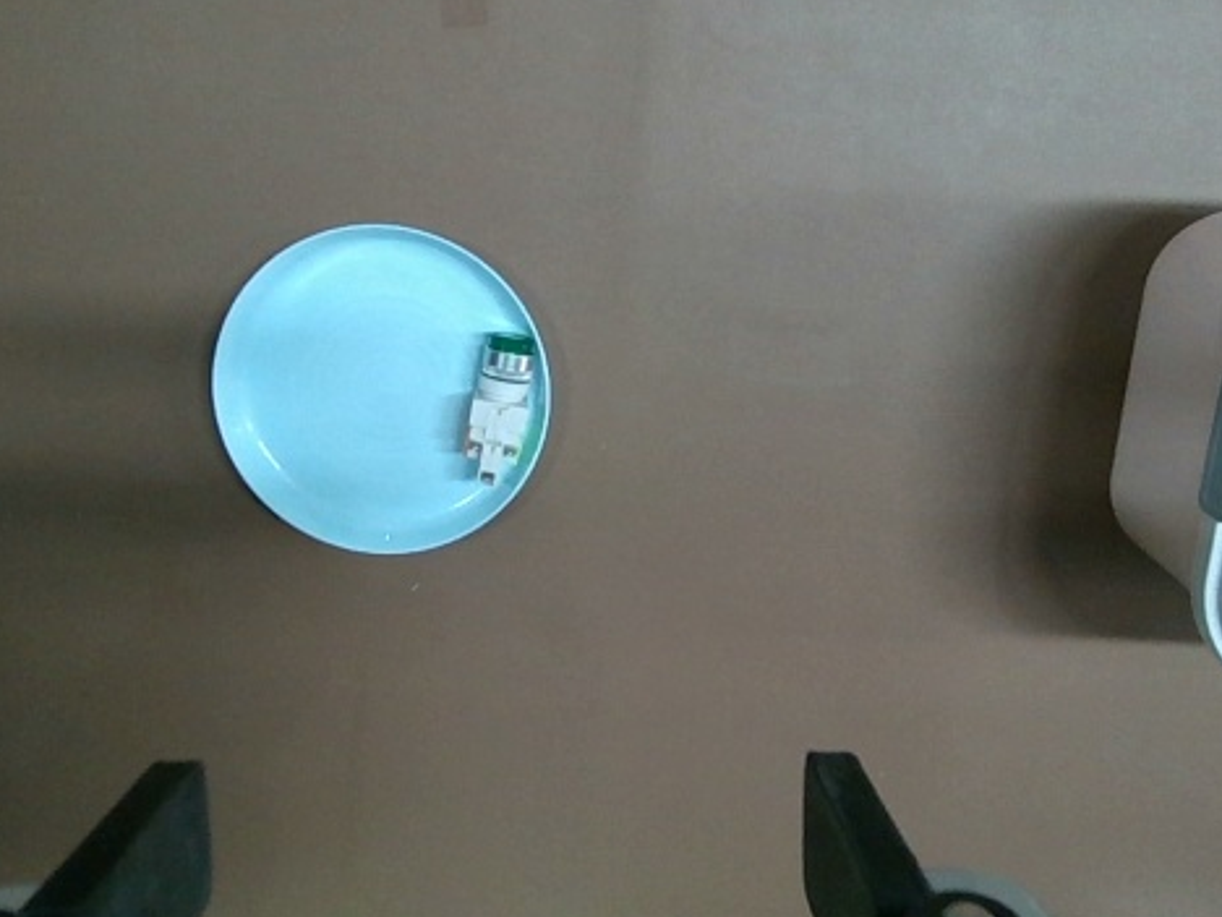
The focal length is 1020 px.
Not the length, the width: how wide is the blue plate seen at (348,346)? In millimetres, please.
185
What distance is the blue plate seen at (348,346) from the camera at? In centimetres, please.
56.4
